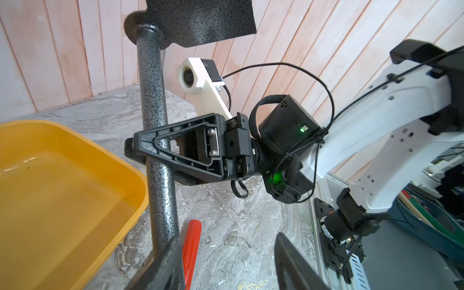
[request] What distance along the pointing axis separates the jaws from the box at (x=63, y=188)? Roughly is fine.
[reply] roughly 15 cm
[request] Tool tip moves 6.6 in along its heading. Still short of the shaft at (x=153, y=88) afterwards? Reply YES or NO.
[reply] NO
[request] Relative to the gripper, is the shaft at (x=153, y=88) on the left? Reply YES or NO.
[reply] YES
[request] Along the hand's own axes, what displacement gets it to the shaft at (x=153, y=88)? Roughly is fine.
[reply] left: 6 cm, up: 7 cm, forward: 8 cm
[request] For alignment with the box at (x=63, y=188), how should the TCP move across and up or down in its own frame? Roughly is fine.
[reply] left: 28 cm, down: 9 cm
